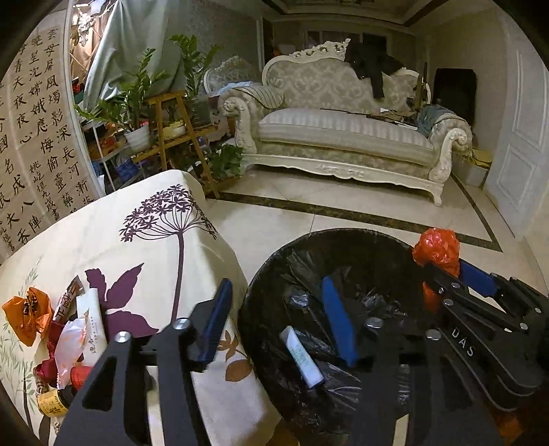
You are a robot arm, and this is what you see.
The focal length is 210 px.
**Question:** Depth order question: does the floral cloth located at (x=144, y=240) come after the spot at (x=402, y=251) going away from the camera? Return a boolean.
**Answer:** False

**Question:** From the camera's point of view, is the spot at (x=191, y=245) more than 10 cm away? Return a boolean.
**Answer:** True

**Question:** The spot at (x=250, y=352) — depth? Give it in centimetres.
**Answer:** 18.9 cm.

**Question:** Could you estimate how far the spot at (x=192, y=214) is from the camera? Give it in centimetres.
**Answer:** 24.1 cm.

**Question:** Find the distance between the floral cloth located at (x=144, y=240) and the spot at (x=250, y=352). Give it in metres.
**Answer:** 0.170 m.

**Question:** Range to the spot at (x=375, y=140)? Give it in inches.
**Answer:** 45.1 in.

